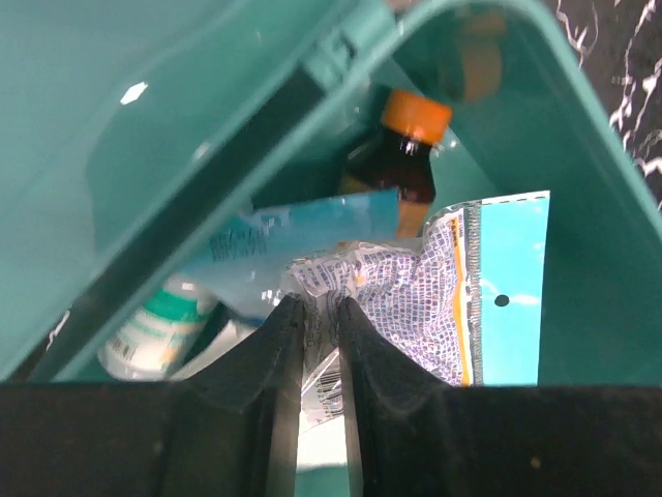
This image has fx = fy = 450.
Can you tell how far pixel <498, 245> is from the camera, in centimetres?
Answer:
14.1 cm
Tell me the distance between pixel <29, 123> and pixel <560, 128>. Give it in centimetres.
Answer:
21.3 cm
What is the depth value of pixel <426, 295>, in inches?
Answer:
5.8 in
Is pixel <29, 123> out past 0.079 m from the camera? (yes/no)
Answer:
yes
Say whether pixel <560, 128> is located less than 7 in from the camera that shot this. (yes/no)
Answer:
yes
